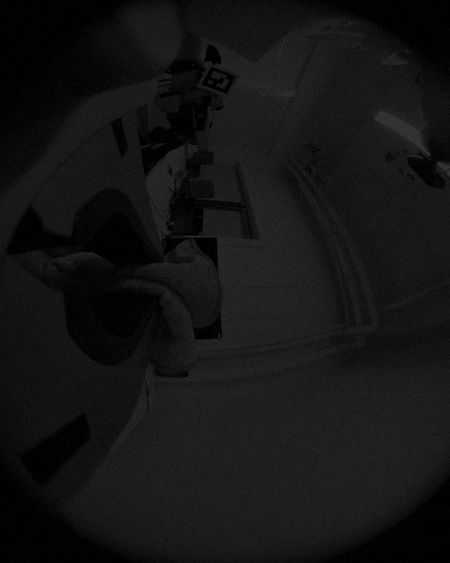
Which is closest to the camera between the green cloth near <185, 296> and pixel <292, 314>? the green cloth near <185, 296>
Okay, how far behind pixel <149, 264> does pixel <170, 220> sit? 1.18 m
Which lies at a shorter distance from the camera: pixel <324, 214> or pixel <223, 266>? pixel <223, 266>
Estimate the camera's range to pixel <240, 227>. 1.76 m
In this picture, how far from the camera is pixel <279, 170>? 2.36 m
